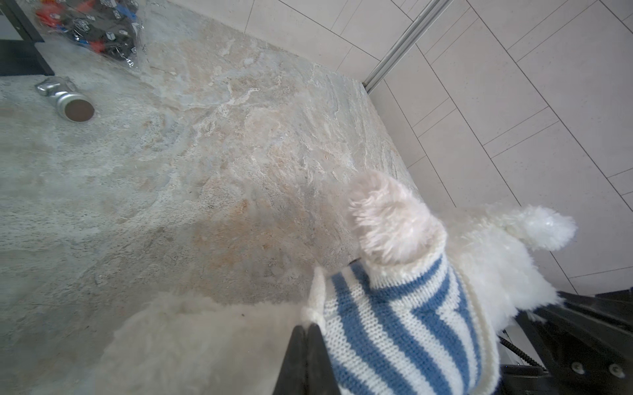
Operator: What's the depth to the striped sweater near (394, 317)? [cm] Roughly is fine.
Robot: Its depth is about 9 cm.
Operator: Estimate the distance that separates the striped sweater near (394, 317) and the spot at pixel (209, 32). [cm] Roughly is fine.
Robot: Around 53 cm, point to point.
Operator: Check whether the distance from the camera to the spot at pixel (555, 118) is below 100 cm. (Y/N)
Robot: Y
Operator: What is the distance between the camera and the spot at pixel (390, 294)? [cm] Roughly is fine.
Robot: Roughly 9 cm.
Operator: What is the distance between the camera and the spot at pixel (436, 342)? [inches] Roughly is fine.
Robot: The camera is 4 in from the spot at pixel (436, 342).
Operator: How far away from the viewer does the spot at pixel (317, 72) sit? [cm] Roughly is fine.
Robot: Somewhere near 60 cm.
